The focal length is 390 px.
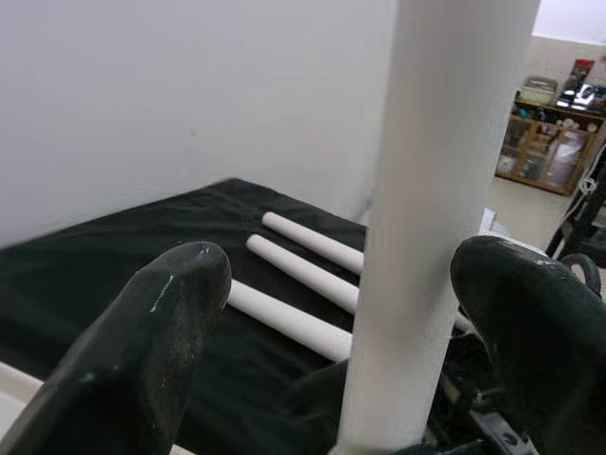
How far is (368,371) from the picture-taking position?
11.7cm

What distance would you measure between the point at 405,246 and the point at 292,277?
1.319ft

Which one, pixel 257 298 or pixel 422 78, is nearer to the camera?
pixel 422 78

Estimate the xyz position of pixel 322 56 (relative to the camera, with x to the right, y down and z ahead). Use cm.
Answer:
(4.1, -39.2, 87.1)

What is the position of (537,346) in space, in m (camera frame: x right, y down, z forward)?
(0.041, 0.021, 0.067)

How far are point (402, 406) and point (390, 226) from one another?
6.2 cm

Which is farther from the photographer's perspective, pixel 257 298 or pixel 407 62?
pixel 257 298

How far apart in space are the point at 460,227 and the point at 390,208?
0.02 metres

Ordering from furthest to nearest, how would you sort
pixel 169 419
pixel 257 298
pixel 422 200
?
pixel 257 298 > pixel 422 200 > pixel 169 419

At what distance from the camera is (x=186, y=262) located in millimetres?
79

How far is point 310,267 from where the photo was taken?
468 millimetres

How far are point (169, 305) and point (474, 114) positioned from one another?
3.01 inches

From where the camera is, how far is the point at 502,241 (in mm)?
87

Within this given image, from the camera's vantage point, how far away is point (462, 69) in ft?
0.27

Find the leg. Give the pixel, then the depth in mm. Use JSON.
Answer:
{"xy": [435, 191], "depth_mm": 94}

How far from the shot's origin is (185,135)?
25.56 inches

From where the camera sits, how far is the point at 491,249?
85 mm

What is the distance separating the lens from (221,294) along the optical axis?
9.4cm
